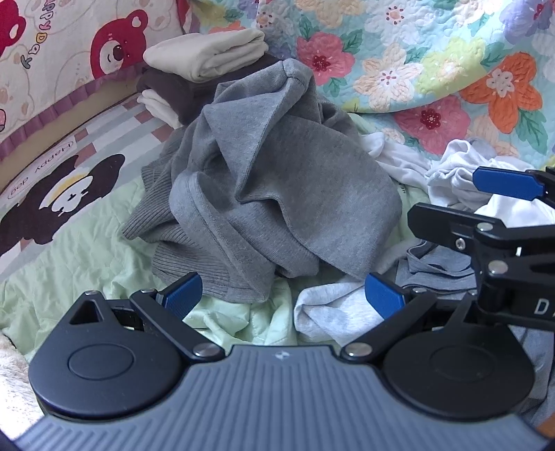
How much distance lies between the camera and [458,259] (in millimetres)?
264

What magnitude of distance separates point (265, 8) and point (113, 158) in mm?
508

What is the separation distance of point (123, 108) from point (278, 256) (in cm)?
70.4

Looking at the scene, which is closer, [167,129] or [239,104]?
[239,104]

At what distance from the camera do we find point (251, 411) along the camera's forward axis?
42 millimetres

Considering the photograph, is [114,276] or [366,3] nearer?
[114,276]

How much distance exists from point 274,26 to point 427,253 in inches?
24.28

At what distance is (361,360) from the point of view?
0.189ft

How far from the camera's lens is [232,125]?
27.8 cm

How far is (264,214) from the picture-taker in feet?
0.893

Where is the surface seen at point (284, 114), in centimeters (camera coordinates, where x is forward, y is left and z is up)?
(29.8, -0.3, 12.7)

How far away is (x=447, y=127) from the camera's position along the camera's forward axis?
0.408m

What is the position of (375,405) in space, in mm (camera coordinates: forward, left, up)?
(42, -20, -39)

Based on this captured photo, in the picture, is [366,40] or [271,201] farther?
[366,40]

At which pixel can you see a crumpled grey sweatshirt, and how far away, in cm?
(278,187), 28.5 cm

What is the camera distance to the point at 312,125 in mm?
298

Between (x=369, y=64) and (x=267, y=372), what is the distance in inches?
22.28

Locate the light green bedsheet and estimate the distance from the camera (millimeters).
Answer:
[87,264], 296 millimeters

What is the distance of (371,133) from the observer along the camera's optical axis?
1.415 ft
